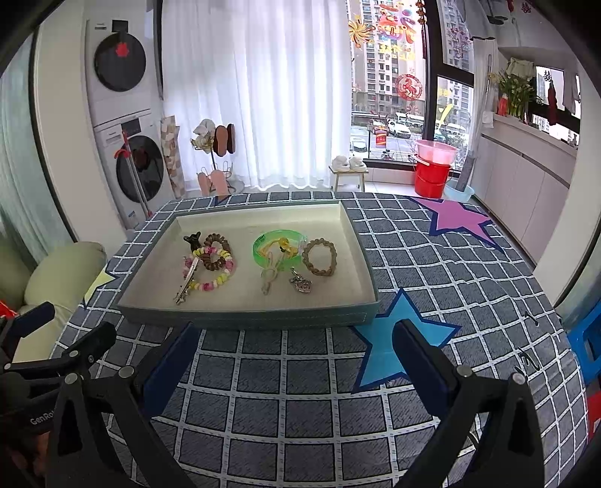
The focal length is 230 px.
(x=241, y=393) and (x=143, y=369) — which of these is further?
(x=241, y=393)

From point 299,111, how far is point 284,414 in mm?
1819

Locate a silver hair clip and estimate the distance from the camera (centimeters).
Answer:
[187,282], 25.9 centimeters

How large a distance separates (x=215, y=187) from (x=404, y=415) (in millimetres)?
1899

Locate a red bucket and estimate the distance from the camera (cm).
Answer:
(432, 175), 151.1 cm

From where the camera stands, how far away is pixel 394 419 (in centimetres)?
14.1

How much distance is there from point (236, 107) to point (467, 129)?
6.762 feet

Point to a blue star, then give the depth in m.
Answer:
(381, 348), 0.197 m

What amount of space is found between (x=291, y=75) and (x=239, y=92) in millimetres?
425

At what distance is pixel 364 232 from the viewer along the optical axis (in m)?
0.348

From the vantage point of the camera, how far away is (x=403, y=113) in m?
1.549

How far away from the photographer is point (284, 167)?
182.4 cm

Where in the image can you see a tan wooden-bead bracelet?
[320,257]

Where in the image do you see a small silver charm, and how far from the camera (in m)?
(301, 284), 0.263 m

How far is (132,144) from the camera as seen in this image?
1149 millimetres

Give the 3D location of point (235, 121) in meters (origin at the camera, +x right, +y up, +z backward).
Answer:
(-0.472, 1.089, -1.595)

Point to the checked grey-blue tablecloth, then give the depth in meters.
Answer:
(308, 379), 0.180 meters

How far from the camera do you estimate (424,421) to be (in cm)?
13.3

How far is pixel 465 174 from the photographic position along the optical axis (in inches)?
59.91

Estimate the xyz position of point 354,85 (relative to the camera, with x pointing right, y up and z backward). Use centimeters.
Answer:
(48.4, 137.4, -143.7)

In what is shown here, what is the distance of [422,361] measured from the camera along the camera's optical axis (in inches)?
2.84

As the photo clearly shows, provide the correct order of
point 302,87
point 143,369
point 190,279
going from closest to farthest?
point 143,369
point 190,279
point 302,87

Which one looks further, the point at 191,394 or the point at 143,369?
the point at 191,394
